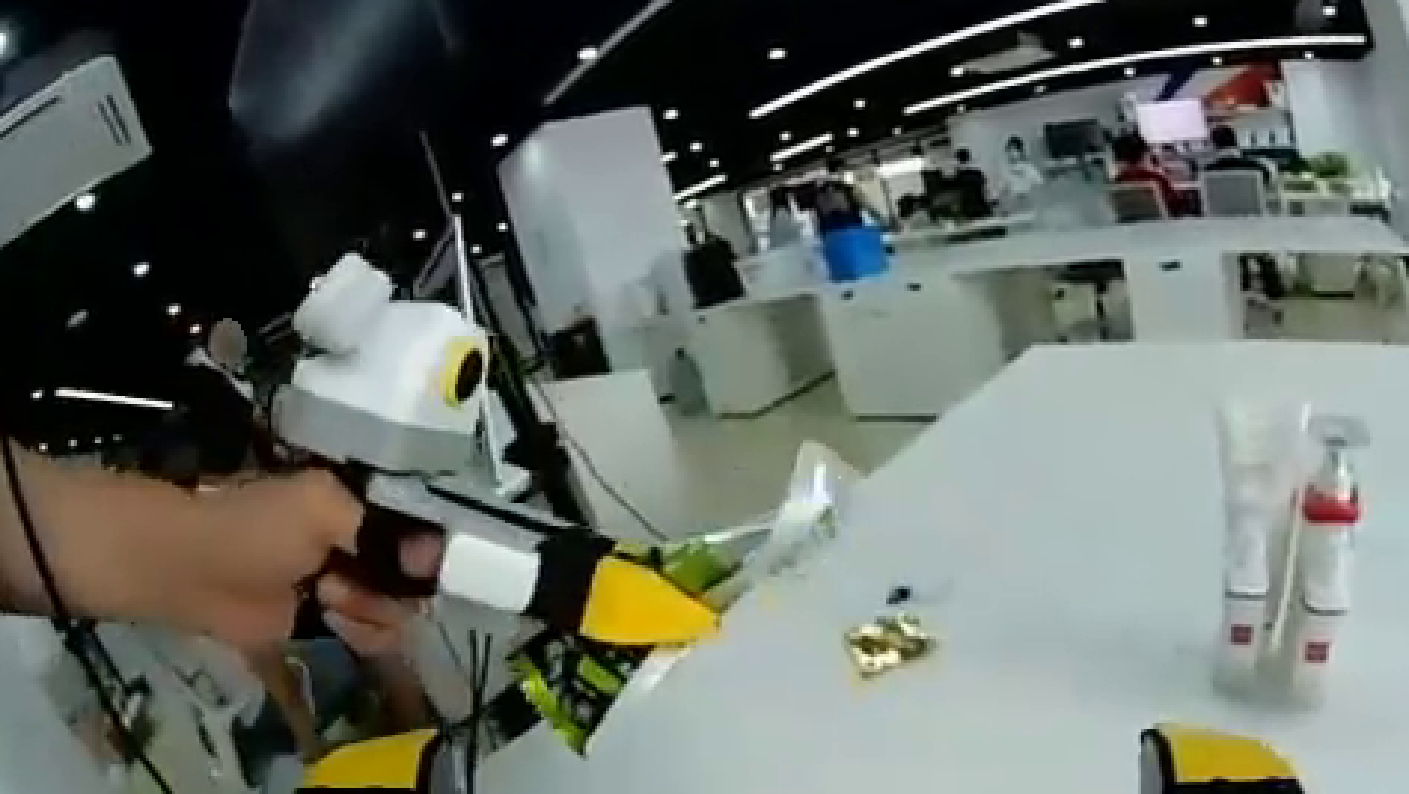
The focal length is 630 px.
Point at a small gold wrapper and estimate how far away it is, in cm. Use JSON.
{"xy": [893, 640], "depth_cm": 47.8}
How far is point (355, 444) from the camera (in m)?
0.18
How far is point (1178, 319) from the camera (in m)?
1.98
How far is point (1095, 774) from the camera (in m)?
0.30
